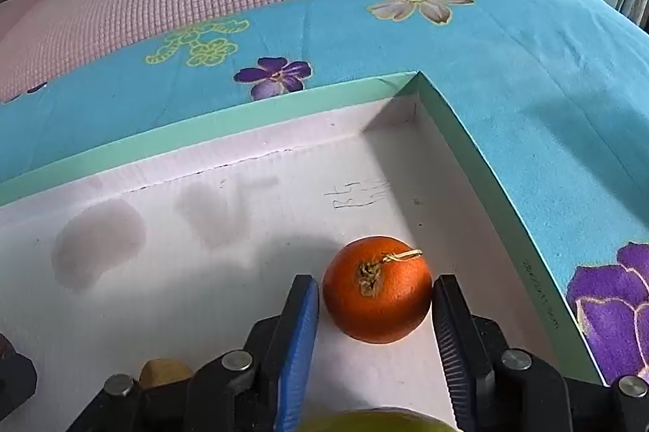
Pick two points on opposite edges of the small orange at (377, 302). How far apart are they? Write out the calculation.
Physical size ≈ 3.4 cm
Endpoints: (377, 236), (377, 343)
Apparent size = 343 - 236 = 107 px
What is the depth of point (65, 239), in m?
0.158
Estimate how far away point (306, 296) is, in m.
0.106
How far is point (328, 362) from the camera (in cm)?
12.8
